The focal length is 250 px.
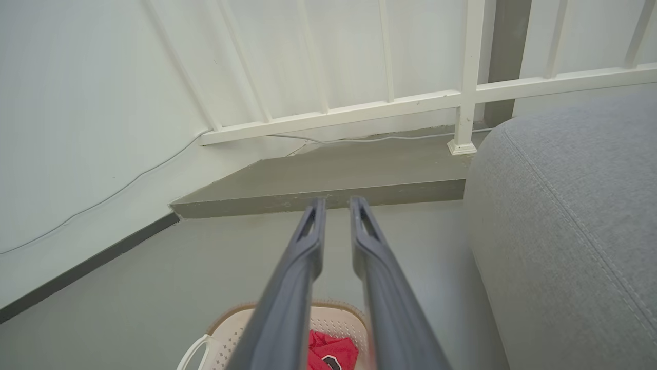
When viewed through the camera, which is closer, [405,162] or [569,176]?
[569,176]

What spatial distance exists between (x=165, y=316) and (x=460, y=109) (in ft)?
3.083

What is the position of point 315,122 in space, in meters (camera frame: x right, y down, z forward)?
(-0.039, -0.188, 0.765)

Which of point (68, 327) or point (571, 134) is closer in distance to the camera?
point (571, 134)

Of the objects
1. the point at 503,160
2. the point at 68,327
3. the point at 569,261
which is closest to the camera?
the point at 569,261

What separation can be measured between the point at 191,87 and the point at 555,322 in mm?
953

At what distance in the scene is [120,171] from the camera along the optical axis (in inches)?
30.48

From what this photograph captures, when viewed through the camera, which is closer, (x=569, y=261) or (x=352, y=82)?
(x=569, y=261)

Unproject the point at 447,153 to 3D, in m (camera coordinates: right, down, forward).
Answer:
(0.361, -0.092, 0.760)

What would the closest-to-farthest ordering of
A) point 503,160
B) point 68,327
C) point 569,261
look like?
1. point 569,261
2. point 503,160
3. point 68,327

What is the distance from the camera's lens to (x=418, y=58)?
2.688 ft

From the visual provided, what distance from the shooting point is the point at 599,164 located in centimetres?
24.0

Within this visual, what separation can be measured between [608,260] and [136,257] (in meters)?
1.088

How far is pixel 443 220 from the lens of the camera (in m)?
0.653

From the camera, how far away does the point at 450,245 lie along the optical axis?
0.590 metres

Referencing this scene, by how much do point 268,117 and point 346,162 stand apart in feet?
0.963

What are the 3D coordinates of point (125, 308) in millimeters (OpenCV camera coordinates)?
(-555, 338, 660)

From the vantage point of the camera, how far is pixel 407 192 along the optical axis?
70.8cm

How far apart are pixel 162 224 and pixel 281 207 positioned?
46.9cm

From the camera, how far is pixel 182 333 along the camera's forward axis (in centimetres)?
56.7

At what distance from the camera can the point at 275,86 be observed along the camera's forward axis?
0.944m

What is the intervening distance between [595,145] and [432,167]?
1.520 feet

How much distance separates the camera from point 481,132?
0.818 metres
